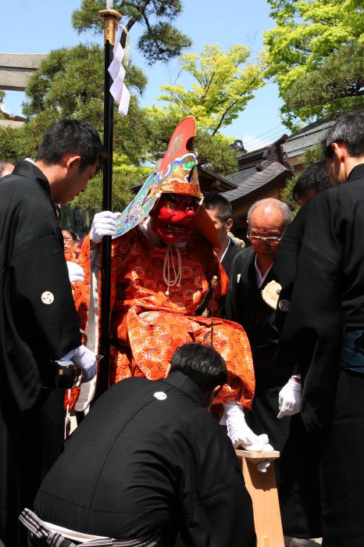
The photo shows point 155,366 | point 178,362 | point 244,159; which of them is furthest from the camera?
point 244,159

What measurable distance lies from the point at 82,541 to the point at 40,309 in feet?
2.99

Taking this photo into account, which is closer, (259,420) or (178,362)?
(178,362)

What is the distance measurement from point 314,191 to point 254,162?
38.2 feet

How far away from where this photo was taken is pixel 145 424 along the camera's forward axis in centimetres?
232

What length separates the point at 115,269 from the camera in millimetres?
3682

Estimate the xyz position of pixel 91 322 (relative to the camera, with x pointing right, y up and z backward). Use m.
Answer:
(-0.49, -0.27, -3.60)

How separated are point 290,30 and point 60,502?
17.3 metres

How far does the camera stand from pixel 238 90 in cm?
2062

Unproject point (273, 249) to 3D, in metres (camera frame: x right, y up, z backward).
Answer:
(0.55, 0.14, -3.95)

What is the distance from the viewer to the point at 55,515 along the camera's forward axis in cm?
230

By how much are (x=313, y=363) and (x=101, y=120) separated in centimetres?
826

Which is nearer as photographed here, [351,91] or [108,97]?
[108,97]

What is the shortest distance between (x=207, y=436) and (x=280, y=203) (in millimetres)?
1997

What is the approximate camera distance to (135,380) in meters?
2.60

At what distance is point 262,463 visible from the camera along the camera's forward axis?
332 centimetres

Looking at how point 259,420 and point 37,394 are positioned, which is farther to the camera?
point 259,420

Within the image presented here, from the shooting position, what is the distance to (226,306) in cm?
423

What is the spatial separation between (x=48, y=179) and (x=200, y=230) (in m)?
1.12

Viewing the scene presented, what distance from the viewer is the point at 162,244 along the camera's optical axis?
3811 mm

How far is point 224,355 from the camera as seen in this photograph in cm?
354

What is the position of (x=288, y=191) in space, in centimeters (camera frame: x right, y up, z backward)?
(170, 132, -1056)

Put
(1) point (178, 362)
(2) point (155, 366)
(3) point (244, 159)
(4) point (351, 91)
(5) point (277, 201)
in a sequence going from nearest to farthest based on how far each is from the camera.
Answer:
(1) point (178, 362) < (2) point (155, 366) < (5) point (277, 201) < (4) point (351, 91) < (3) point (244, 159)
